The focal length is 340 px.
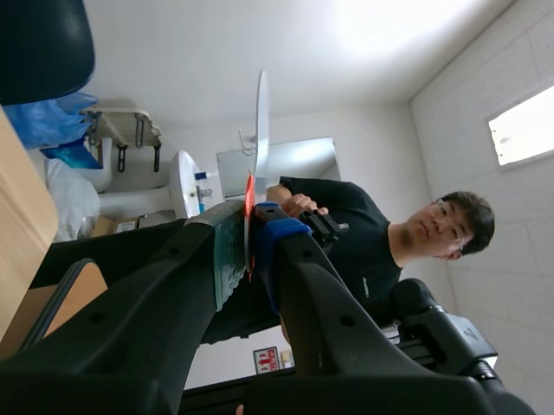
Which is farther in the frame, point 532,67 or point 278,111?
point 278,111

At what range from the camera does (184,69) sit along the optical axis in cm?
167.3

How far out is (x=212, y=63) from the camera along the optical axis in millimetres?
1666

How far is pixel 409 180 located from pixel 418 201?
17.4cm

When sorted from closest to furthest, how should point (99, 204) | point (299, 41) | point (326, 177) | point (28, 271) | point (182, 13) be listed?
point (28, 271)
point (182, 13)
point (299, 41)
point (99, 204)
point (326, 177)

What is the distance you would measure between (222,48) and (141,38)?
1.168 feet

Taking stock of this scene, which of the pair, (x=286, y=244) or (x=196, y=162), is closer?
(x=286, y=244)

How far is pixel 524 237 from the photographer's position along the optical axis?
1751 mm

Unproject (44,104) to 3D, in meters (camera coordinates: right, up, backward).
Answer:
(-1.010, 0.432, -1.418)

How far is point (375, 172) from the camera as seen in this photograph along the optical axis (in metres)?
2.470

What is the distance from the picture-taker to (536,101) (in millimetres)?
1538

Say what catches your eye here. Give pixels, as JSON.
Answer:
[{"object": "black shirt", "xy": [346, 234]}]

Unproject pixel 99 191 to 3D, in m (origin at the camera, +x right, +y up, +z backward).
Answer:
(-1.157, 0.090, -2.129)

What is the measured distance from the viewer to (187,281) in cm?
8.5

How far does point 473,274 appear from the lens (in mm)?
2179

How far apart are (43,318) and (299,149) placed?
7.089ft

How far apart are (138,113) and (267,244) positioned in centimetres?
200.9

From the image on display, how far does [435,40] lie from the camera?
178.7 cm
